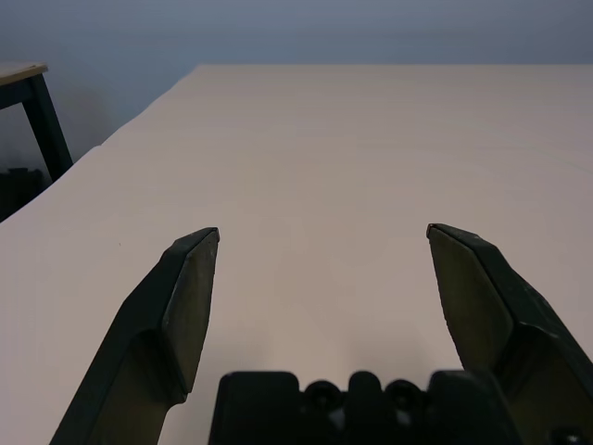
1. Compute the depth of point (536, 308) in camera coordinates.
7.9 cm
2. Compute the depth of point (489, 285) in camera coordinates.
8.8 cm
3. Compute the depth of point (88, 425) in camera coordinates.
6.0 cm
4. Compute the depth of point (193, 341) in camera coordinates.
9.6 cm
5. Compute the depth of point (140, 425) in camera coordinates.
7.6 cm
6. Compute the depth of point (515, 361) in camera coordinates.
8.0 cm
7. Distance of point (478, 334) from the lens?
9.2 cm
